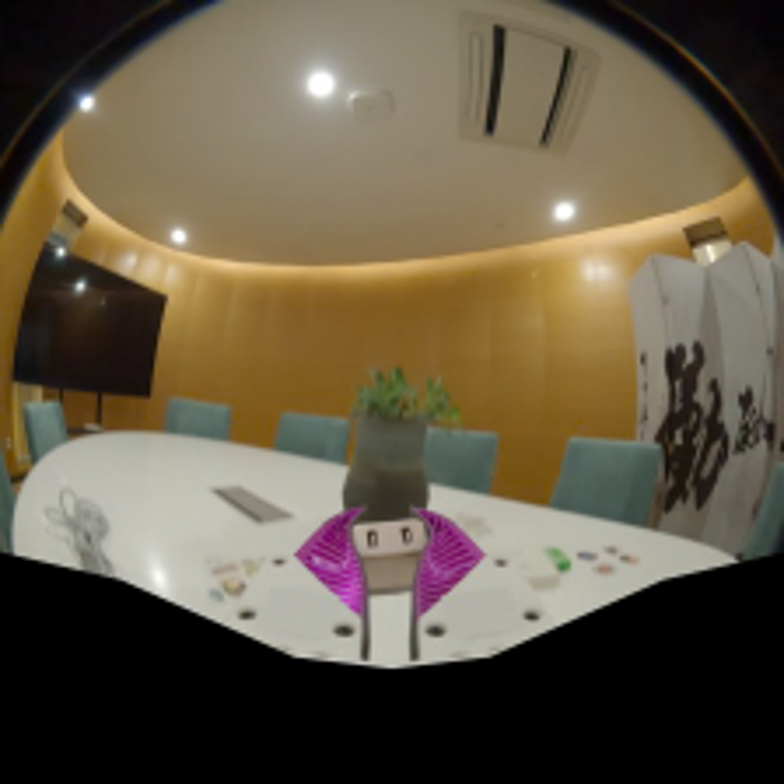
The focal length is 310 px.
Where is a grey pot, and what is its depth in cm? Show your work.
Pixel: (386, 477)
Endpoints: (351, 469), (425, 469)
Size in the image = 425 − 351 = 74 px
Actual size ≈ 15.8 cm
Depth = focal length × actual size / size in the image = 310 × 15.8 / 74 = 66.2 cm
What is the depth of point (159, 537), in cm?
40.0
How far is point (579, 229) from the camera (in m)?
2.004
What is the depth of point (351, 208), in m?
2.208
